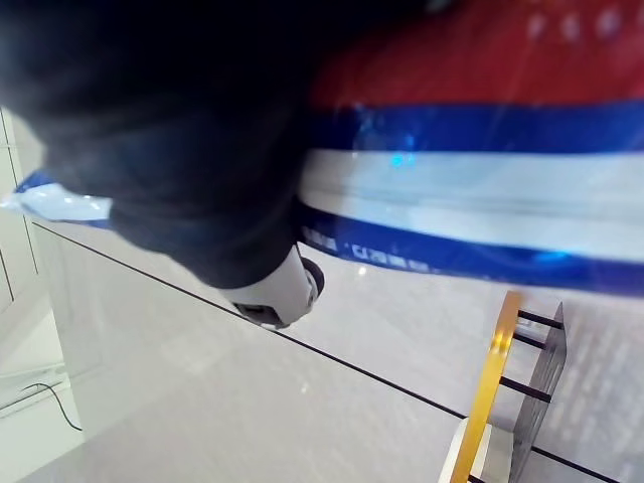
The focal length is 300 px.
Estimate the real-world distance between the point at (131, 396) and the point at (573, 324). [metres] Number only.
1.022
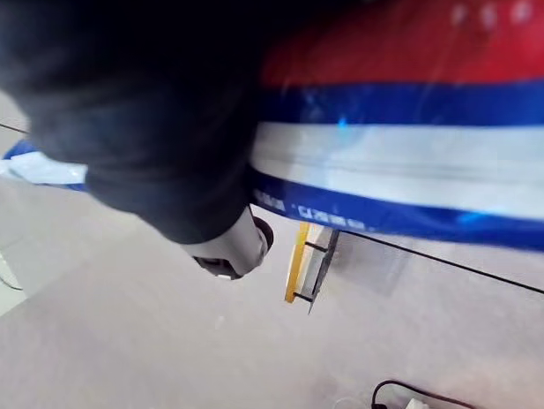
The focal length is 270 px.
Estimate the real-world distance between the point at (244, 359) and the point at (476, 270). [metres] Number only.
0.614
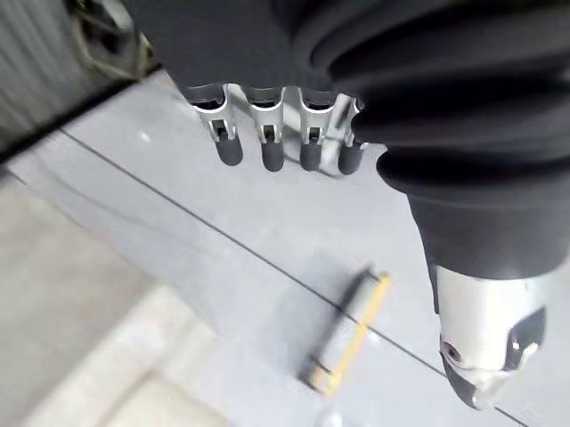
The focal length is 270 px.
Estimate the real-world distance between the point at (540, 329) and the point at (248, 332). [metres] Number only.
0.544
